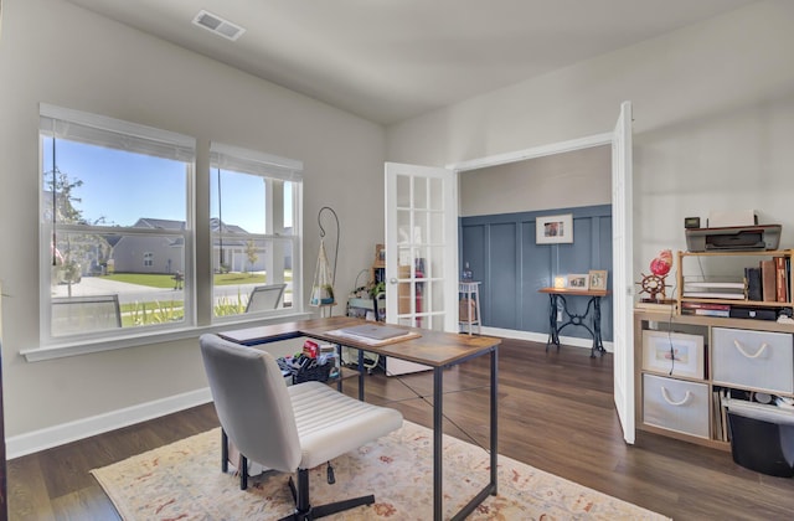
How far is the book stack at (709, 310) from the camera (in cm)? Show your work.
Opposite edges: (681, 308), (730, 311)
Real size: about 29.5 cm
Apparent size = sqrt((730 - 681)^2 + (311 - 308)^2) = 49 px
Focal length: about 380 px
Distance from the camera = focal length * real size / apparent size = 380 * 29.5 / 49 = 228.8 cm
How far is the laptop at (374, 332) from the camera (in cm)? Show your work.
Opposite edges: (339, 330), (410, 333)
Real size: about 35.8 cm
Apparent size = sqrt((410 - 339)^2 + (333 - 330)^2) = 71 px
Distance from the camera = focal length * real size / apparent size = 380 * 35.8 / 71 = 191.6 cm
